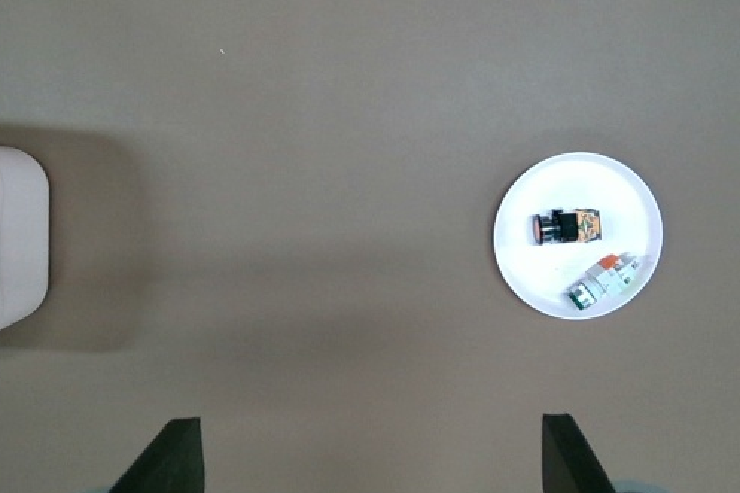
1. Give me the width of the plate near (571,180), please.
approximately 18.4 centimetres
